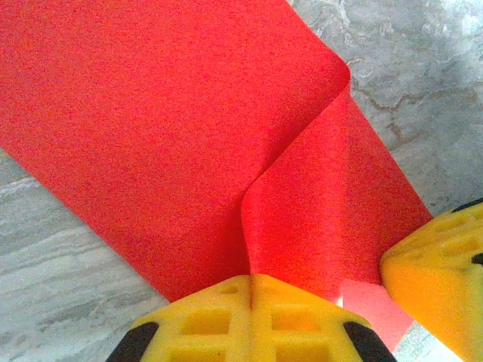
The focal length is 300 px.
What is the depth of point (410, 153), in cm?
12.2
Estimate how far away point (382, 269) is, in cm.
11.3
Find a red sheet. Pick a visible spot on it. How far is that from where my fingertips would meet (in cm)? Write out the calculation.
Where the fingertips would meet: pixel (249, 292), depth ≈ 9.3 cm
Red sheet: pixel (176, 120), depth ≈ 8.9 cm
Ahead = object depth − fingertip depth = 8.9 − 9.3 = -0.4 cm
Right of the fingertips ≈ -2.2 cm
Down from the fingertips ≈ -5.3 cm
Distance = √(ahead² + right² + down²) = √((-0.4)² + (-2.2)² + (-5.3)²) = 5.8 cm
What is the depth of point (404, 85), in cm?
12.1
